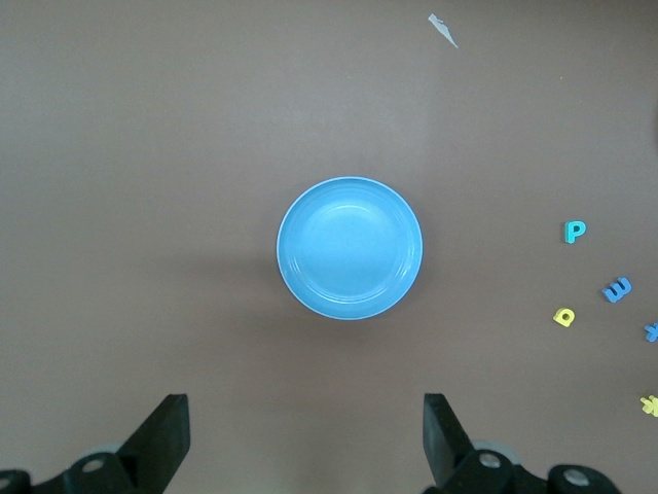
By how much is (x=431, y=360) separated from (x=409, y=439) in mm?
135

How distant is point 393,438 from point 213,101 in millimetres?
560

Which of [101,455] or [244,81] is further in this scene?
[244,81]

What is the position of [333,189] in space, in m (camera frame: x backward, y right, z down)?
(-0.541, 0.002, -0.083)

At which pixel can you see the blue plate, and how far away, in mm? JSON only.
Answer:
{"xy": [350, 249], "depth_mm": 559}

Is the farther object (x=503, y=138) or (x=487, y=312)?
(x=487, y=312)

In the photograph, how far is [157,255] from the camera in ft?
1.846

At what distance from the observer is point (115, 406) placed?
60.0 centimetres

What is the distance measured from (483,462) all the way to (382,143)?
0.485m

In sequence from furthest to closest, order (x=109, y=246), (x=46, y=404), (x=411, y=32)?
(x=46, y=404) → (x=109, y=246) → (x=411, y=32)

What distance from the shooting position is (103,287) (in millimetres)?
569

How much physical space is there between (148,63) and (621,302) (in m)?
0.747

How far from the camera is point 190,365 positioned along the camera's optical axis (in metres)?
0.591

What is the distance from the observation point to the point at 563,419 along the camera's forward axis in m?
0.616

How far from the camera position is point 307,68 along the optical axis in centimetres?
52.5

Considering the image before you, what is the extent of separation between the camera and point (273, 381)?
59.7cm

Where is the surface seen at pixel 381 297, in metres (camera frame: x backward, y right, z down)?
(-0.561, 0.070, 0.065)

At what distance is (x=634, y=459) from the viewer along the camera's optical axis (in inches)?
24.79
